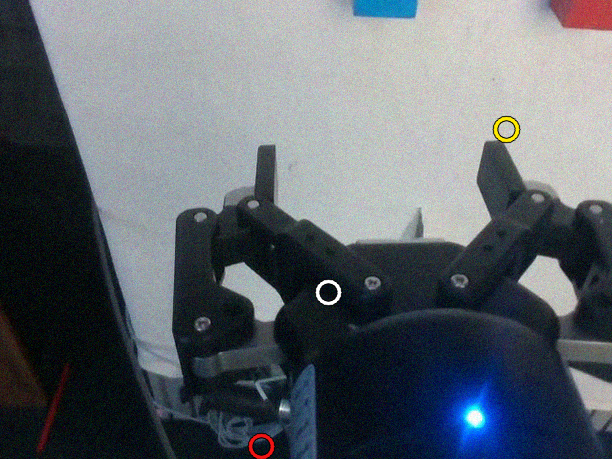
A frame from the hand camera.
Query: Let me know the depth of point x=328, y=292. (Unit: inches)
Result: about 5.7 in
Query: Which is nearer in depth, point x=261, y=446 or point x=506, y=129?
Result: point x=506, y=129
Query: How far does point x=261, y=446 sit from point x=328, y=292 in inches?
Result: about 38.9 in
